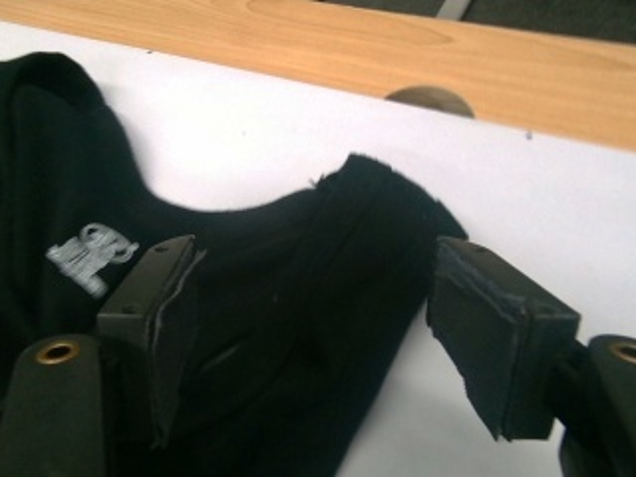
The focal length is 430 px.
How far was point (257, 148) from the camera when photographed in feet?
0.637

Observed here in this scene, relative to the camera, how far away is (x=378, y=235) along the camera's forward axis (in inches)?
5.89

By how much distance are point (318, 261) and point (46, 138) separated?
0.420 feet

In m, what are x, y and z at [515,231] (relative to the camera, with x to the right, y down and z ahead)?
(0.072, -0.003, 0.165)

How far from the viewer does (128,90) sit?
22.2 centimetres

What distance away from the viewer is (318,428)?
4.45 inches

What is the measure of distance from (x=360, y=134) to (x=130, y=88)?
5.00 inches

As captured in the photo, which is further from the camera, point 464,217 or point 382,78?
point 382,78

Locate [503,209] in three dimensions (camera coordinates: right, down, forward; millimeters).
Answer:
(70, -11, 170)

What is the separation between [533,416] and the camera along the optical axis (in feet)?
0.244

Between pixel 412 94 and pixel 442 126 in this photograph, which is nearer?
pixel 442 126

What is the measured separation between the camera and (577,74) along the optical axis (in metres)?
0.234

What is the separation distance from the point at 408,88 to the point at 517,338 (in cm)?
19.2

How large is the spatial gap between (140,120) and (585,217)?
0.649ft

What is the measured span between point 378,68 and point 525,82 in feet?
0.249

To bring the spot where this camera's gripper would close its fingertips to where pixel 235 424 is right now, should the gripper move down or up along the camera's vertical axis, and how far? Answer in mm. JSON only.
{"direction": "down", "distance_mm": 44}

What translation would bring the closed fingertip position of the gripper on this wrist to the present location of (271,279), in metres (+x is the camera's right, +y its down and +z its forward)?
(-0.015, 0.008, 0.042)

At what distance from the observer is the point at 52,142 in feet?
0.562

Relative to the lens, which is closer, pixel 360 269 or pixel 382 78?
pixel 360 269

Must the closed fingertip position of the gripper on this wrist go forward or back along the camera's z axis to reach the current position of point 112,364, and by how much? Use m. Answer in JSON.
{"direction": "back", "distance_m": 0.051}

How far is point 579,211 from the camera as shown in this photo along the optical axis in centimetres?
16.8

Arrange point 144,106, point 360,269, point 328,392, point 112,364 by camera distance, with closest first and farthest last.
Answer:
point 112,364 < point 328,392 < point 360,269 < point 144,106

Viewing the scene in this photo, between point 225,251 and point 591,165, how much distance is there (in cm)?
14.7

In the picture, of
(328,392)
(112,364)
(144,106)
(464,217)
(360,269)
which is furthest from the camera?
(144,106)

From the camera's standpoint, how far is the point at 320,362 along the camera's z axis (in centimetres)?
12.7

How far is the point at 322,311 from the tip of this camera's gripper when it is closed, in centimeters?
2.9

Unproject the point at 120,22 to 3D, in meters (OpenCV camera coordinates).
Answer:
(-0.139, -0.152, 0.290)
